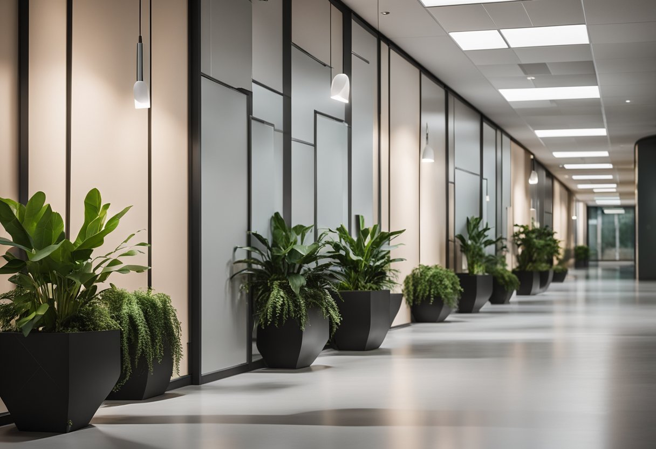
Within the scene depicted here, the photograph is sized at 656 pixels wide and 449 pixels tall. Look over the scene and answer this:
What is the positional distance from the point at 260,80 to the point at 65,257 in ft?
11.1

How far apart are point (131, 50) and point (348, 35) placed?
4.09 m

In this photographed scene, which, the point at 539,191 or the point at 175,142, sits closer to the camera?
the point at 175,142

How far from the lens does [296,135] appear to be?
793cm

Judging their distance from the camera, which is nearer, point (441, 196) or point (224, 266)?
point (224, 266)

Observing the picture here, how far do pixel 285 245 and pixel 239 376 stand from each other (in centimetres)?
117

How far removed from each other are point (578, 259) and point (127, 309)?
39085 mm

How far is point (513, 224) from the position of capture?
2023cm

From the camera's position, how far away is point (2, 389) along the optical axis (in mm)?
4293

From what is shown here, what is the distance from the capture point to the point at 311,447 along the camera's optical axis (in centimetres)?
407

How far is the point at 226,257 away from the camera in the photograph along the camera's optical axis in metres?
6.53

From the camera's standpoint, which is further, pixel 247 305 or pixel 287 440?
pixel 247 305

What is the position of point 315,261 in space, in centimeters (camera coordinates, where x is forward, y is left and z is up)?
(748, 11, -34)

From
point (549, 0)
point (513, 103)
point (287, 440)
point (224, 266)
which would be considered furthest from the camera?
point (513, 103)

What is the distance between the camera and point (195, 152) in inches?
243

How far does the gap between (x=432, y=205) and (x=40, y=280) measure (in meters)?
9.11

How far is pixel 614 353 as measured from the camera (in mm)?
7875

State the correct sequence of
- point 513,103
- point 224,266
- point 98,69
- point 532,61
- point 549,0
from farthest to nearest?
point 513,103
point 532,61
point 549,0
point 224,266
point 98,69

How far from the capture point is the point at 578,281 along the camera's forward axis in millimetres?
25656

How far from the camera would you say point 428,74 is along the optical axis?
41.9 feet

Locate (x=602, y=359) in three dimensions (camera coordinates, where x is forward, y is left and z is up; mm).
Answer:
(7500, -2493, -1223)

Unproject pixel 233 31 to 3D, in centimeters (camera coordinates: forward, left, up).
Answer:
(680, 78, 159)

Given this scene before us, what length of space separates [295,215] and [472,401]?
3.03 metres
